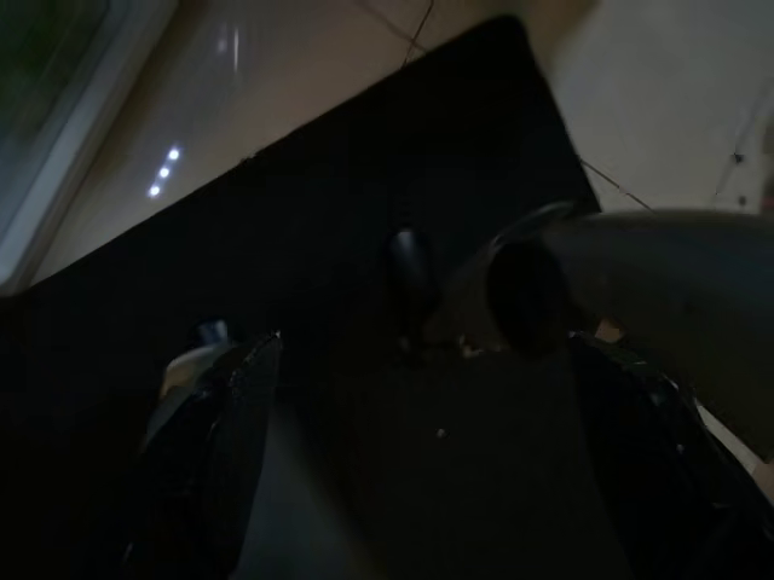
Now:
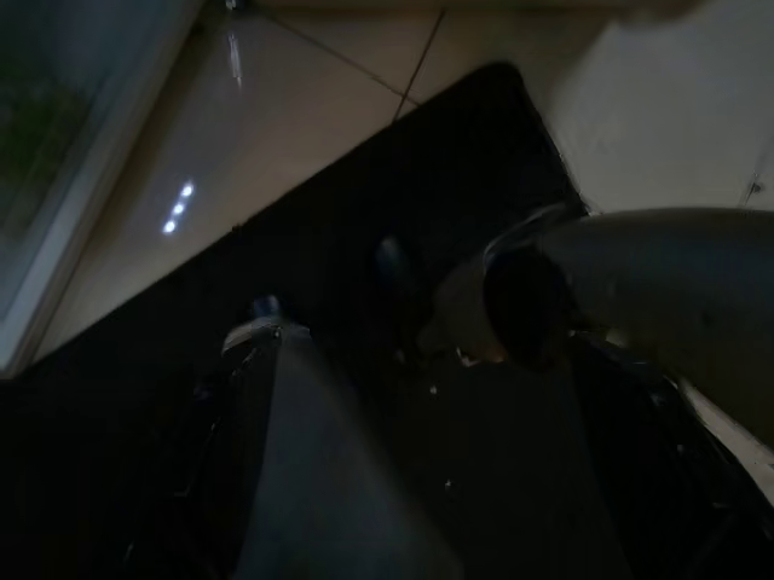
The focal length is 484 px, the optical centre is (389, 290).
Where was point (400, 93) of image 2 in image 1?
[409, 38]
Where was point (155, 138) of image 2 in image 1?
[162, 65]
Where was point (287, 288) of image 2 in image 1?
[290, 227]
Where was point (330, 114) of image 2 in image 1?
[339, 54]
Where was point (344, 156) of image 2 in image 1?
[351, 98]
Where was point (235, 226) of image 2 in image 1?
[244, 159]
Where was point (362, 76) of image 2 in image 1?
[372, 19]
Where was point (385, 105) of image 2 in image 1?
[393, 50]
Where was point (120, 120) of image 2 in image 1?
[132, 35]
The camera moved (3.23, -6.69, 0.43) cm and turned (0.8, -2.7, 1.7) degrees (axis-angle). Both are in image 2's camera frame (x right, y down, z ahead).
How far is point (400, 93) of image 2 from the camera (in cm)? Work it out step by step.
In image 1: (409, 38)
Lens distortion: small
Without the rotation = (409, 38) rotated by (-0.8, 2.7, -1.7) degrees = (424, 45)
Disparity in y = 45 − 93 = -48 px
Pixels from centre = 45 − 290 = -245 px
Depth = (focal length × move down − pixels from centre × move ahead) ÷ disparity = (484 × (-6.69) − (-245) × 0.43) ÷ (-48) = (-3237.96 − (-105.35)) ÷ (-48) = -3132.61 ÷ (-48) = 65.3 cm
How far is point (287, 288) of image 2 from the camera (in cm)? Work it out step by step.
In image 1: (290, 227)
Lens distortion: small
Without the rotation = (290, 227) rotated by (-0.8, 2.7, -1.7) degrees = (312, 237)
Disparity in y = 237 − 288 = -51 px
Pixels from centre = 237 − 290 = -53 px
Depth = (focal length × move down − pixels from centre × move ahead) ÷ disparity = (484 × (-6.69) − (-53) × 0.43) ÷ (-51) = (-3237.96 − (-22.79)) ÷ (-51) = -3215.17 ÷ (-51) = 63.0 cm
